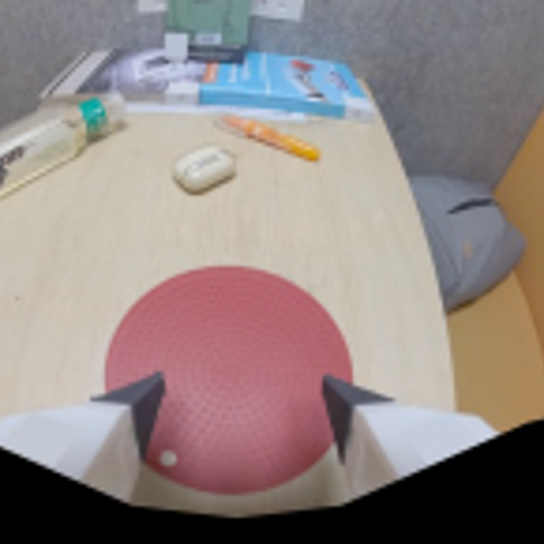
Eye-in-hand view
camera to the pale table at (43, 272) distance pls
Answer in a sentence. I'd say 230 mm.
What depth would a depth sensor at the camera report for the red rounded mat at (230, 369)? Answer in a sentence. The depth is 216 mm.
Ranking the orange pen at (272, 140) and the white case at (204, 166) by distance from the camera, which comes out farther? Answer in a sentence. My answer is the orange pen.
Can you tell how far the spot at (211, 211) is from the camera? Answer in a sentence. I'd estimate 296 mm.
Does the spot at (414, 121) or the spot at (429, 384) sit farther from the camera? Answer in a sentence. The spot at (414, 121) is farther.
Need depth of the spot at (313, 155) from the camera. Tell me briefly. Around 354 mm.
